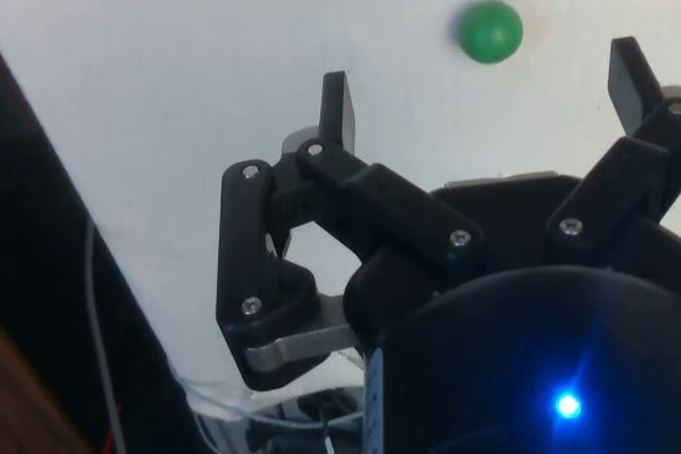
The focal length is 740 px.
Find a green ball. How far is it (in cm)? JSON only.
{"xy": [490, 32], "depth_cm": 49.9}
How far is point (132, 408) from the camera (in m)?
1.087
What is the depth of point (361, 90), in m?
0.579
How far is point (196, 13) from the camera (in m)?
0.539
